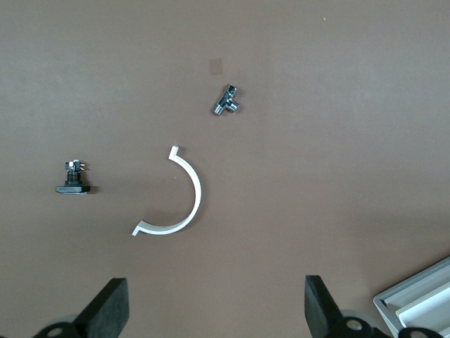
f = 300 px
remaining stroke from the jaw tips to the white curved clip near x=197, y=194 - 0.42m
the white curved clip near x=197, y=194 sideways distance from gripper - left 0.07m
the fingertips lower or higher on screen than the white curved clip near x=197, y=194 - lower
